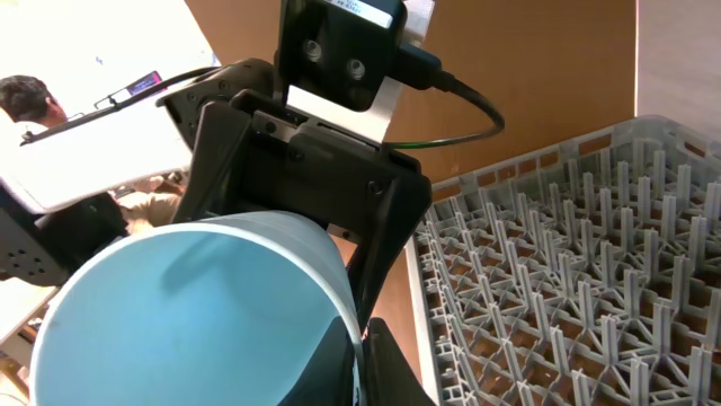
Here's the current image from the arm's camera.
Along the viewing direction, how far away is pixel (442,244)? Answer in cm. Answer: 68.0 cm.
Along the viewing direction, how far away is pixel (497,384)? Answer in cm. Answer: 45.9 cm.
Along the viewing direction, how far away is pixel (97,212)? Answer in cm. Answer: 36.5 cm.
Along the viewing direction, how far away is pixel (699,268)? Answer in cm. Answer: 47.4 cm.
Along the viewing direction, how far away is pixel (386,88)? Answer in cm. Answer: 16.6 cm.
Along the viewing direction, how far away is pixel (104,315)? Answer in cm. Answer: 10.0 cm.
